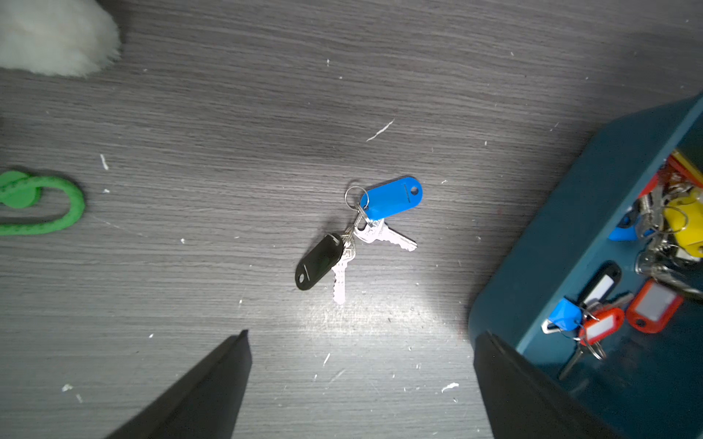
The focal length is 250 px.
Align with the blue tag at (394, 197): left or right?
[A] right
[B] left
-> [A]
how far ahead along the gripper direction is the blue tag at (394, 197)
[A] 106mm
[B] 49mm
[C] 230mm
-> [A]
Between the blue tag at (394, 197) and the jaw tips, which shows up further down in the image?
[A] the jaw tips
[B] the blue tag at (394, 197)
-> [A]
